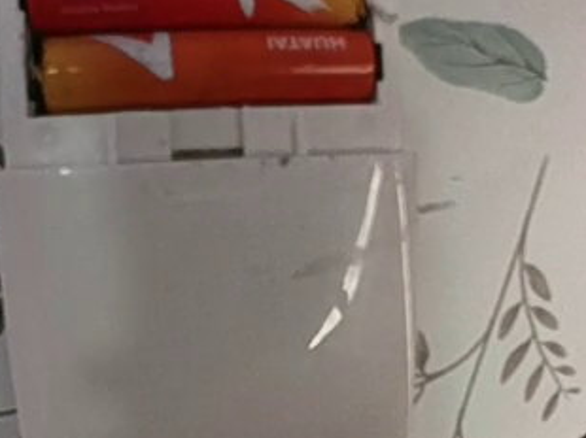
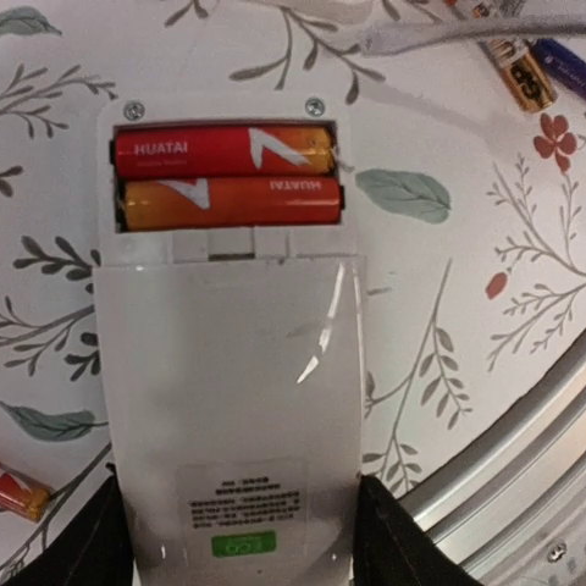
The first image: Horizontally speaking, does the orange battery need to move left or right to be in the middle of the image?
right
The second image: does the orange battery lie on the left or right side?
left
